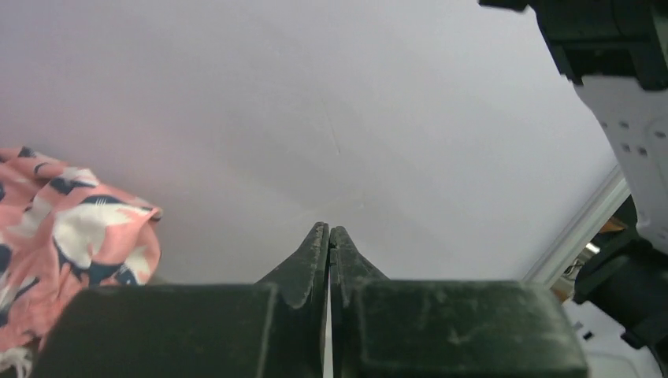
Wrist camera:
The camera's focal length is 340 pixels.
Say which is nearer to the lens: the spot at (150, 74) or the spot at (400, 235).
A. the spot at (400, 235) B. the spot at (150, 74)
B. the spot at (150, 74)
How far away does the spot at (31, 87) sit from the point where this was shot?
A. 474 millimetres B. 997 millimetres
A. 474 millimetres
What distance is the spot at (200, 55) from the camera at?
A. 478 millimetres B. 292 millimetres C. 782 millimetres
A. 478 millimetres
